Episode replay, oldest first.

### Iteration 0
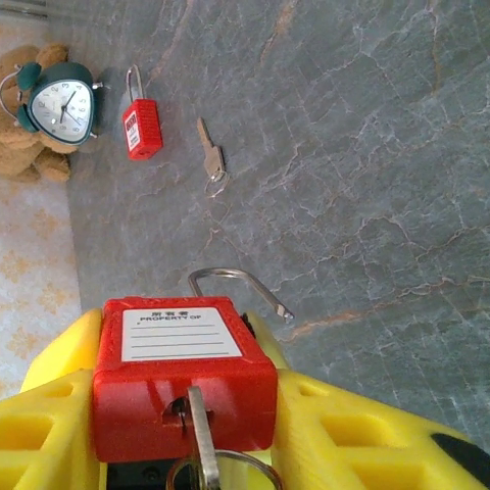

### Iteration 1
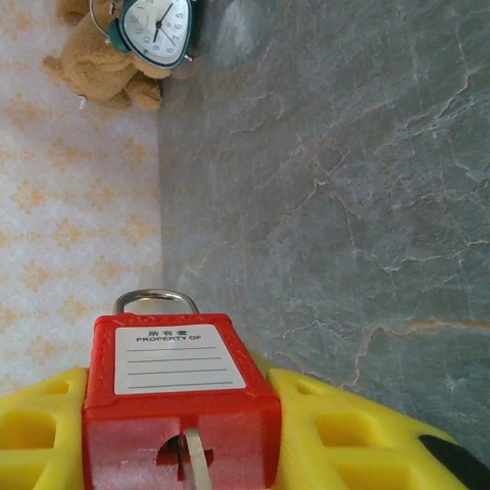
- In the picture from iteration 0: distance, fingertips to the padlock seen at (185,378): 17 mm
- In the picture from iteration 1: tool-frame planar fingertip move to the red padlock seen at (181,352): left 2 mm, up 11 mm
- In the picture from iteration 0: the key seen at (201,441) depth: 70 mm
